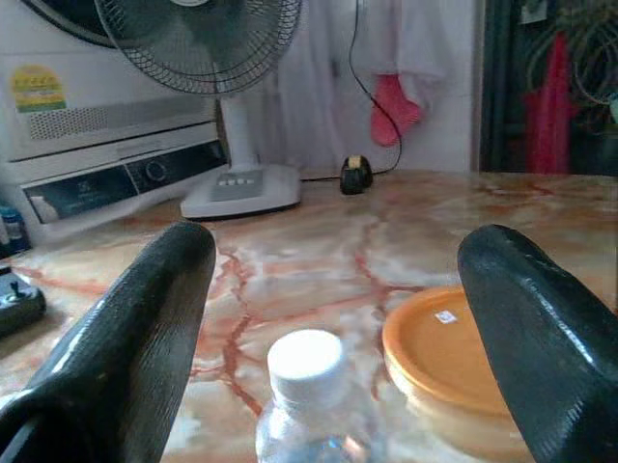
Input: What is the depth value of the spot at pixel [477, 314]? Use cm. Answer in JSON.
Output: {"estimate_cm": 9.2}
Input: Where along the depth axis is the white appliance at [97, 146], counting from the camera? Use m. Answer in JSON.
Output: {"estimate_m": 0.919}
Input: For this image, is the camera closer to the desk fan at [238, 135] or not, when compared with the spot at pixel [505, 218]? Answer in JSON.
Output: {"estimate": false}
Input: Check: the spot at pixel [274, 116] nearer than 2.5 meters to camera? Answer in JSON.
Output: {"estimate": true}
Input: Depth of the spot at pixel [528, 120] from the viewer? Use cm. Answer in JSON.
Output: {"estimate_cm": 89.3}
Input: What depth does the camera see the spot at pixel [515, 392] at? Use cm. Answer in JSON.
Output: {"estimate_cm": 7.7}
